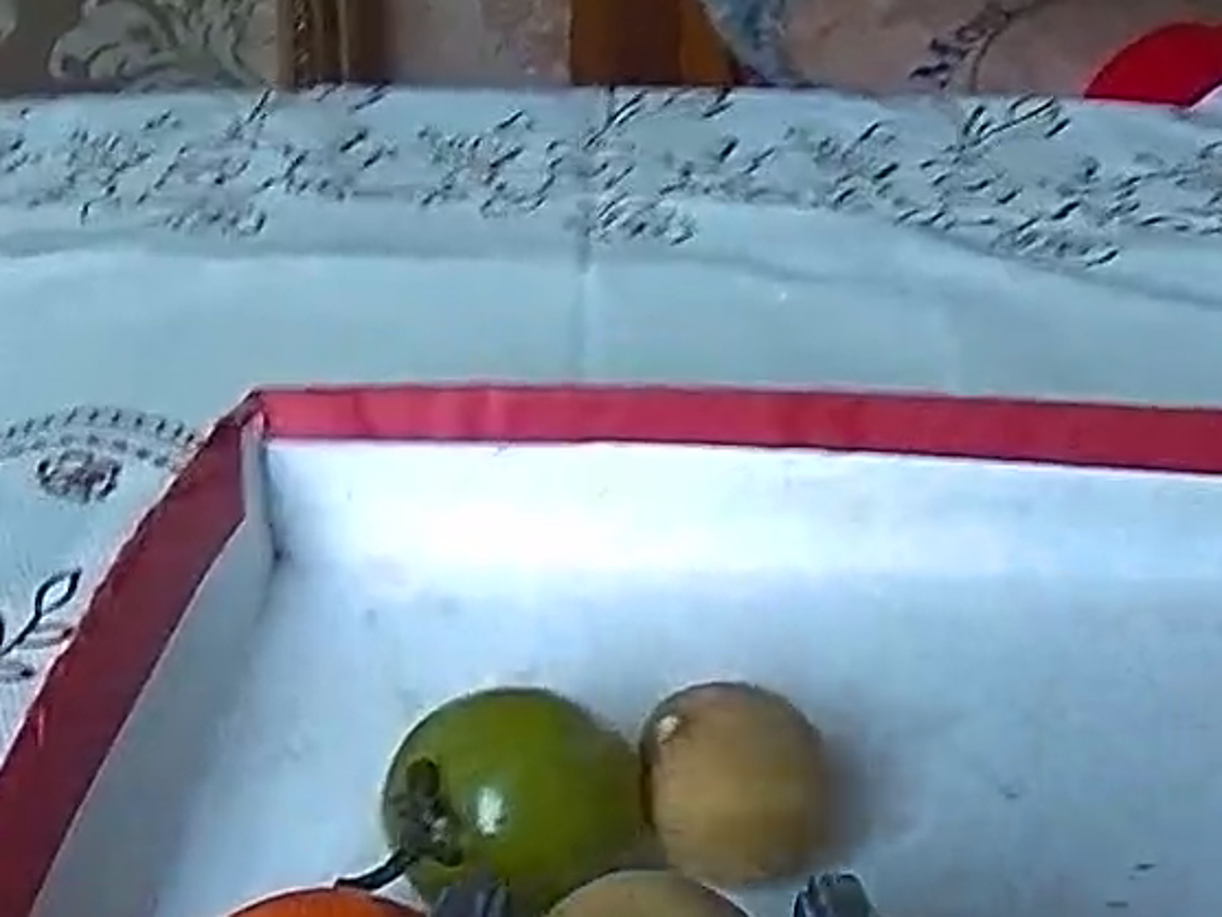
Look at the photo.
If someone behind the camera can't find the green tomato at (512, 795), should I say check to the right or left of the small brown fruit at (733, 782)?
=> Left.
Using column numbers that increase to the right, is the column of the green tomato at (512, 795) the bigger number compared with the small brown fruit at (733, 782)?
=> No.
